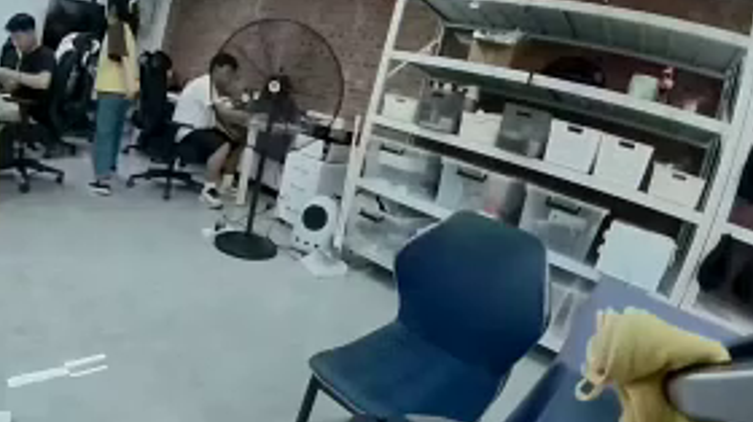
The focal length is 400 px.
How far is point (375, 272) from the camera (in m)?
2.80
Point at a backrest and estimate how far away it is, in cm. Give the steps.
Pixel: (474, 278)
Edge pixels: (403, 250), (545, 321)
Span in pixels = sqrt((545 - 403)^2 + (321 - 250)^2) = 159 px
Actual span ≈ 44.6 cm
Depth = focal length * actual span / span in pixels = 400 * 44.6 / 159 = 112.2 cm
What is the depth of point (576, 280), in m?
2.05
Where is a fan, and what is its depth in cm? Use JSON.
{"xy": [289, 68], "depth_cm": 238.0}
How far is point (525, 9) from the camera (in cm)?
217.3
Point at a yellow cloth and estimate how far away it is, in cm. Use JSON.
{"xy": [636, 350], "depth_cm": 19.5}
